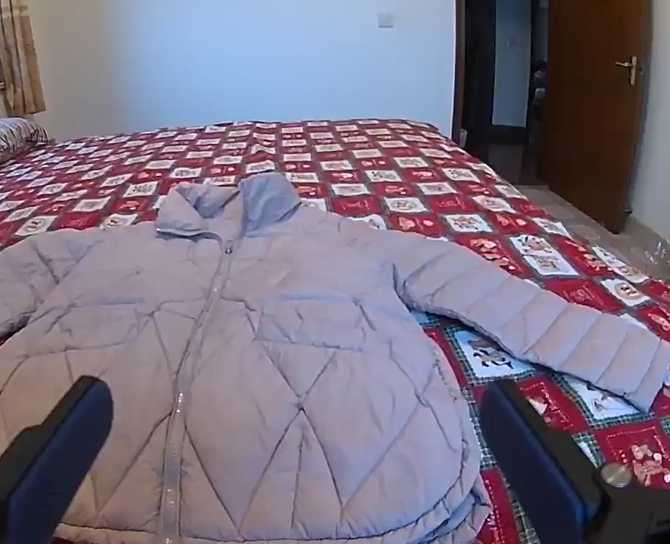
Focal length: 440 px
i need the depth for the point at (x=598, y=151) 85 inches from the camera.
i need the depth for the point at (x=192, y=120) 87 inches from the camera.
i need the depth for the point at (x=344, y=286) 19 inches from the camera.
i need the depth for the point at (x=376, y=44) 87 inches from the camera.
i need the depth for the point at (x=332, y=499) 11 inches from the camera.
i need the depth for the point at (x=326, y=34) 84 inches from the camera.
